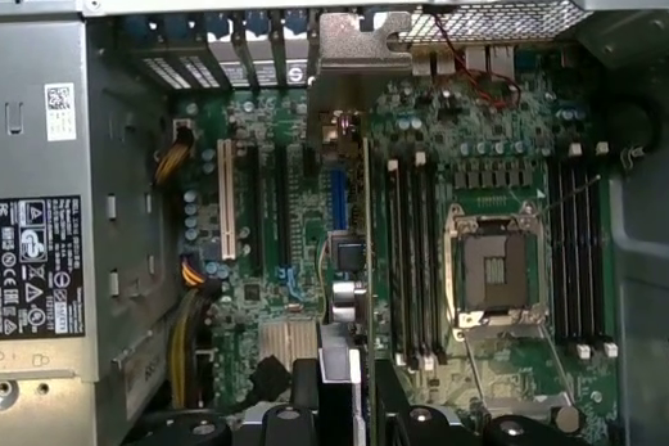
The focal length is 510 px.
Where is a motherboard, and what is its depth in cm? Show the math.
Pixel: (453, 199)
Edges: (187, 264), (611, 244)
Span in pixels = √((611 − 187)² + (264 − 244)²) = 424 px
Physical span ≈ 31.7 cm
Distance from the camera = focal length × physical span / span in pixels = 510 × 31.7 / 424 = 38.1 cm
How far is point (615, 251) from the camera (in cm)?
37.6
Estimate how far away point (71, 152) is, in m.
0.227
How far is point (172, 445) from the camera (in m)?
0.088
